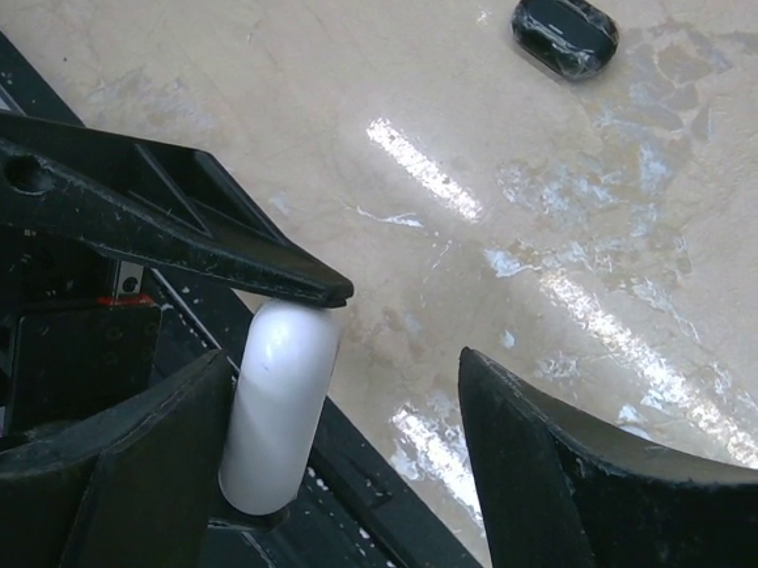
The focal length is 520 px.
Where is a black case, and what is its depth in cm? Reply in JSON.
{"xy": [564, 32], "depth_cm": 30.1}
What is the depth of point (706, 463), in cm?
6.7
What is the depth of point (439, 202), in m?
0.34
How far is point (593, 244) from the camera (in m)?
0.30
